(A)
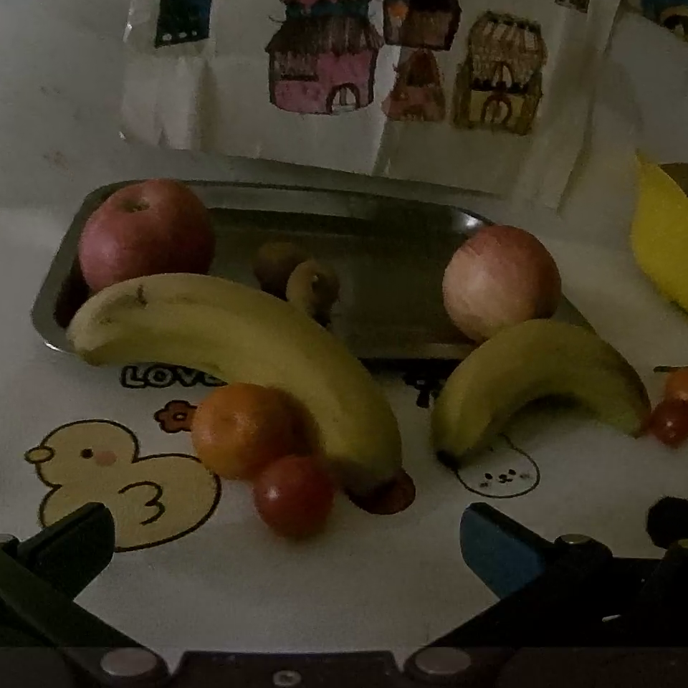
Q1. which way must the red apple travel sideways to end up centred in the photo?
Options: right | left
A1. right

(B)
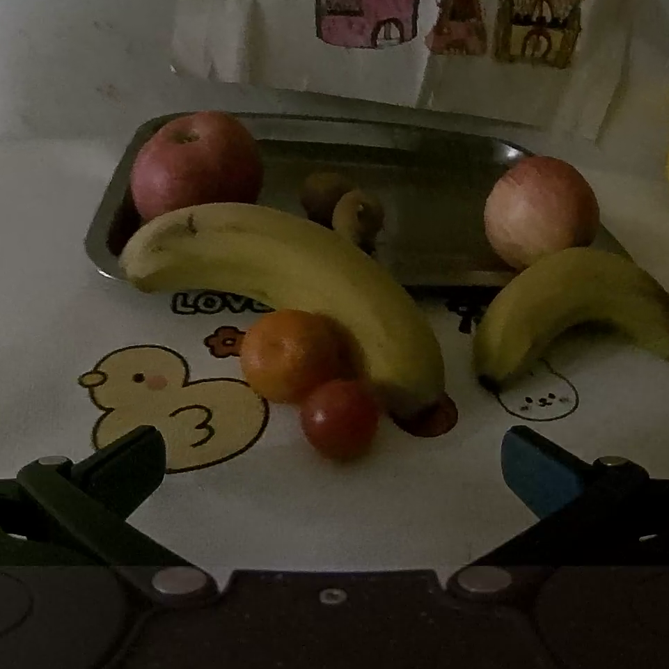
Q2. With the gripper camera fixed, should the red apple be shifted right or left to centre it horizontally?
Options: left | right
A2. right

